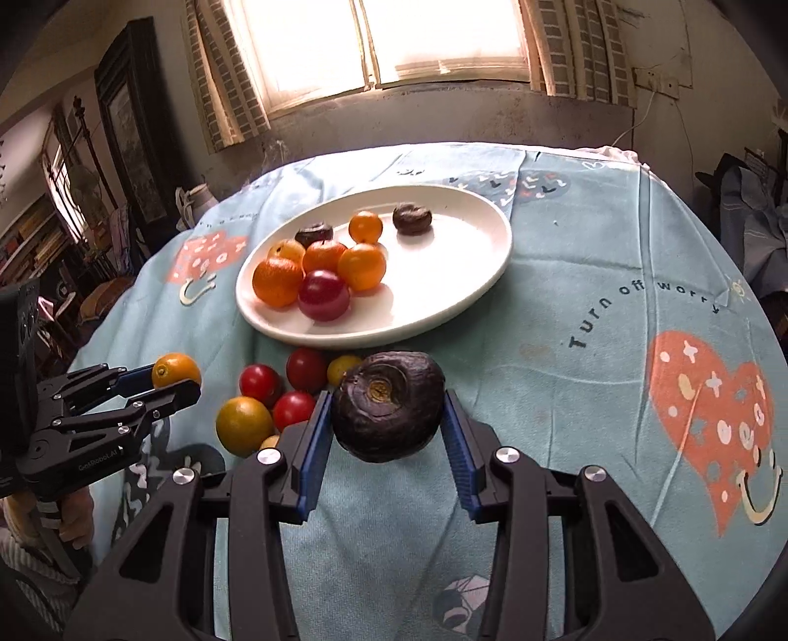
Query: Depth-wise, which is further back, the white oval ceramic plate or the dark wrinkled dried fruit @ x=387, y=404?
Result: the white oval ceramic plate
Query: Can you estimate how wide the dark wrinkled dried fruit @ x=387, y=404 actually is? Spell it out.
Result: four centimetres
